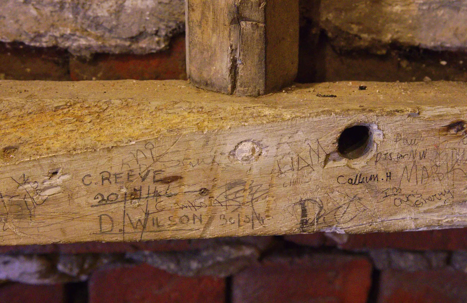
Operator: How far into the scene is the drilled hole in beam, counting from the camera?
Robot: Around 44.9 cm
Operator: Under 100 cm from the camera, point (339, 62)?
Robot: Yes
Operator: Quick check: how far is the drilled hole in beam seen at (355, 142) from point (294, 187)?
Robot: Around 7.8 cm
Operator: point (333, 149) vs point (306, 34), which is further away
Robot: Point (306, 34)
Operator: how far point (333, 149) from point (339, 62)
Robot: Around 16.5 cm
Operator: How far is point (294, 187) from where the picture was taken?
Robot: Around 42.6 cm
